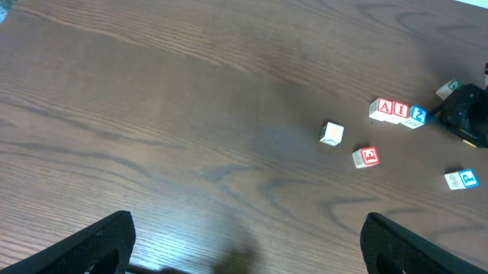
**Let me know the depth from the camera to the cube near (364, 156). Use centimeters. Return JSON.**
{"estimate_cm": 43.2}

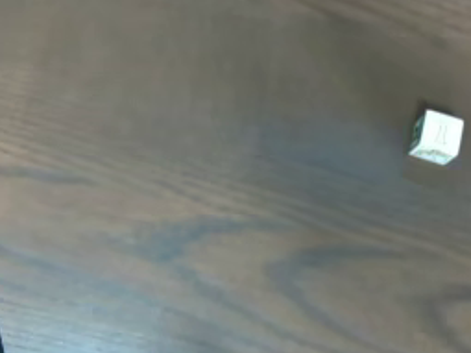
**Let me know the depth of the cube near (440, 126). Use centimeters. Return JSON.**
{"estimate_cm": 45.7}

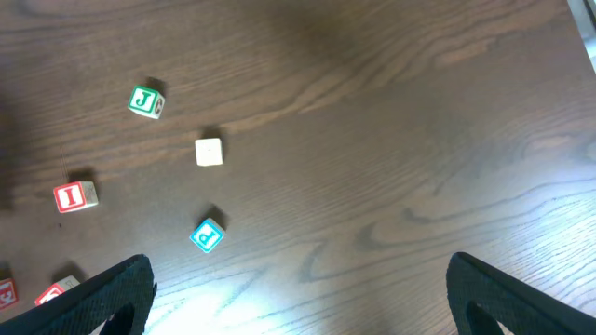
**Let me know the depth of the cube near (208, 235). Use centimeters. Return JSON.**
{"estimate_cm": 36.9}

